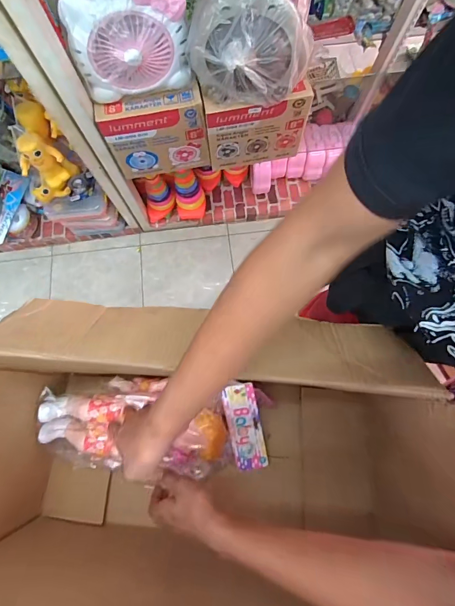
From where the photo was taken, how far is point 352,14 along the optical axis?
3.112ft

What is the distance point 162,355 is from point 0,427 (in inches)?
14.27

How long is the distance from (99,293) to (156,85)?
90.8cm

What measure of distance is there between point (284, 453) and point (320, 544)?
32.2 centimetres

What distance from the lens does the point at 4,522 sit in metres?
0.68

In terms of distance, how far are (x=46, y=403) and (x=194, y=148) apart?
2.374 ft

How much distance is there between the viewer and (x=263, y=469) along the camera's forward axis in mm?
769

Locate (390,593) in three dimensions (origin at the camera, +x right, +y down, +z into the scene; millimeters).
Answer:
(146, 251, 390)

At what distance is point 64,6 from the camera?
57.0 cm

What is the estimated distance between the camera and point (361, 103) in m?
1.29

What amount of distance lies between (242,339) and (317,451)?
496mm

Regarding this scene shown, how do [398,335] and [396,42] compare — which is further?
[396,42]

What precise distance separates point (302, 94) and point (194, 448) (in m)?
0.81

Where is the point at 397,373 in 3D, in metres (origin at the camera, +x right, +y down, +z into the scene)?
(0.211, 0.076, 0.476)

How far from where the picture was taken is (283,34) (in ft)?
2.04

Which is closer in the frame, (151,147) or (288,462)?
(288,462)

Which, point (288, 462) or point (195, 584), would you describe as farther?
point (288, 462)

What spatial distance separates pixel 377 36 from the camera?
1032mm

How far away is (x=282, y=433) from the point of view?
0.79 meters

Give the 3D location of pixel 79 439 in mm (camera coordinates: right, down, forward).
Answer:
(-262, 223, 680)

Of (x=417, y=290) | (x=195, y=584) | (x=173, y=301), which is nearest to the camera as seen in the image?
(x=417, y=290)

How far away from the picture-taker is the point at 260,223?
4.971 feet

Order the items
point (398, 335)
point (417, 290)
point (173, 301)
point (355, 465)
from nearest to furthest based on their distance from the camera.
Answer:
point (417, 290) → point (398, 335) → point (355, 465) → point (173, 301)
